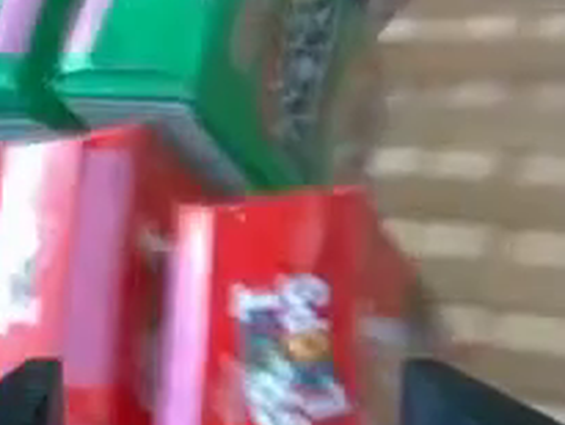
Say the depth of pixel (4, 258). Approximately 7.5 inches.
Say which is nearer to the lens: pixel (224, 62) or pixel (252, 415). Pixel (252, 415).
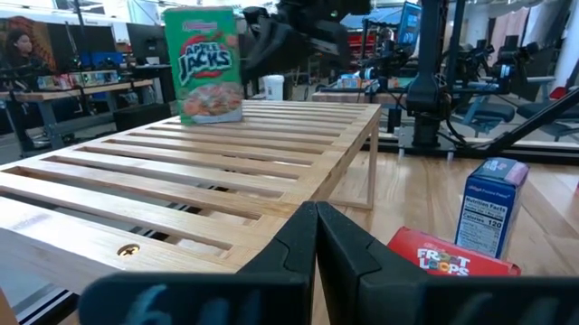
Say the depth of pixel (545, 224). Approximately 16.4 inches.
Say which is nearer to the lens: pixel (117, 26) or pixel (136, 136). Pixel (136, 136).
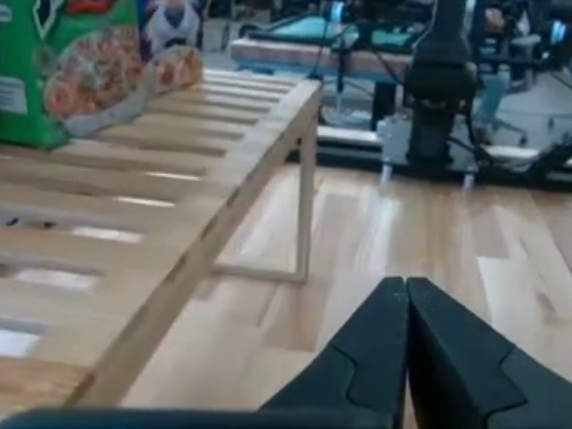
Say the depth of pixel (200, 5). Approximately 14.2 inches.
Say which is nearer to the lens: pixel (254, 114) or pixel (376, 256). Pixel (254, 114).
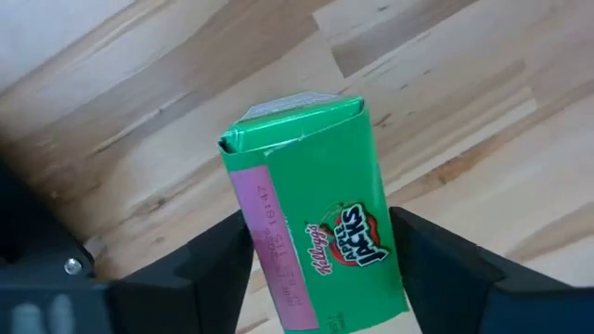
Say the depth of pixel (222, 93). Approximately 7.4 inches.
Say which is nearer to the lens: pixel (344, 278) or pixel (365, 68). Pixel (344, 278).
